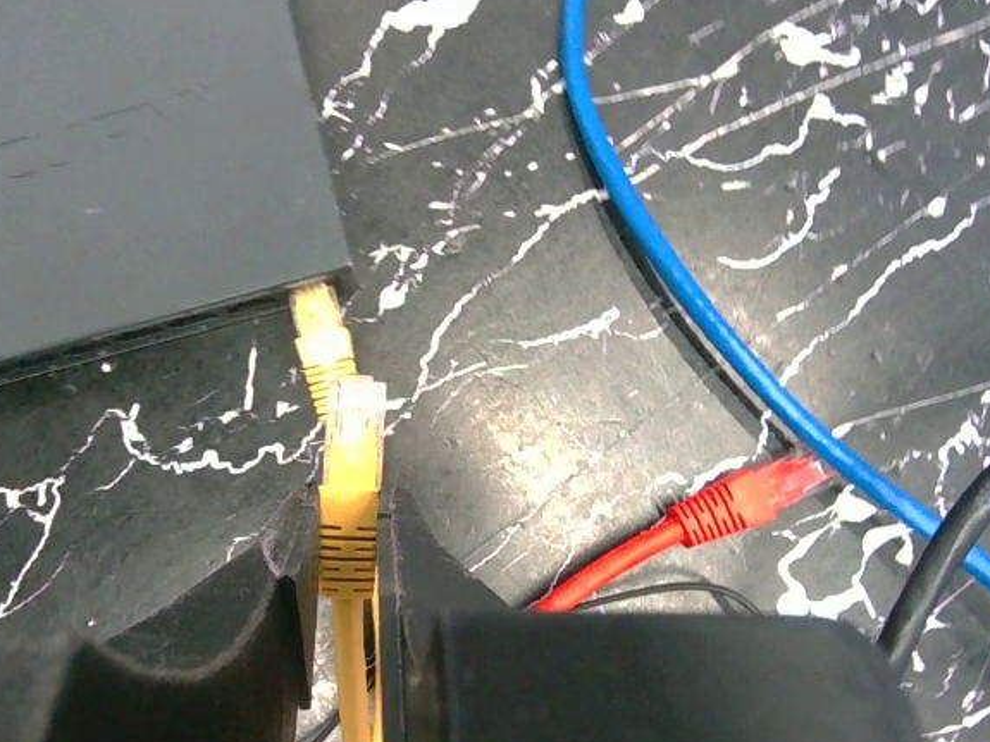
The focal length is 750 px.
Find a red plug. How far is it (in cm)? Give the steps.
Pixel: (739, 503)
Edge pixels: (570, 576), (824, 466)
Apparent span = √((824 - 570)² + (576 - 466)²) = 277 px
Physical span ≈ 6.9 cm
Depth = focal length × physical span / apparent span = 750 × 6.9 / 277 = 18.7 cm
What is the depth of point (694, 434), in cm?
19.4
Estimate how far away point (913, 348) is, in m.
0.192
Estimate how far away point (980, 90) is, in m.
0.197
